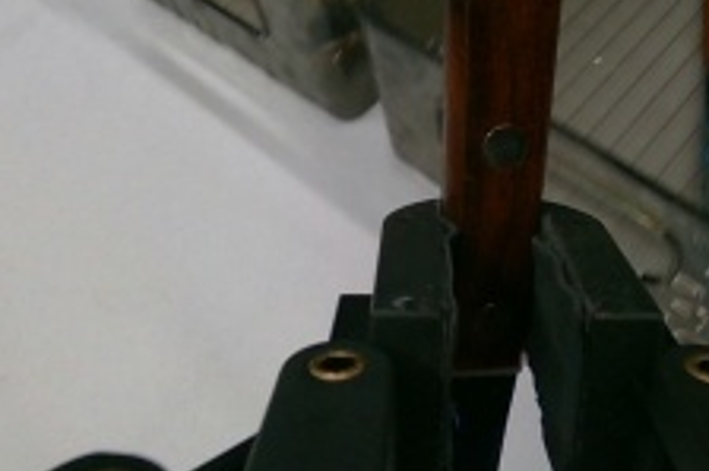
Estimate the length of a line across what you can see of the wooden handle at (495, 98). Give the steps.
True size ≈ 1.2 cm
Opposite edges: (448, 98), (549, 99)
Apparent size = √((549 - 448)² + (99 - 98)²) = 101 px
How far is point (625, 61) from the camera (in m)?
0.282
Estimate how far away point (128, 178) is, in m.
0.285
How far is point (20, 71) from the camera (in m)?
0.326
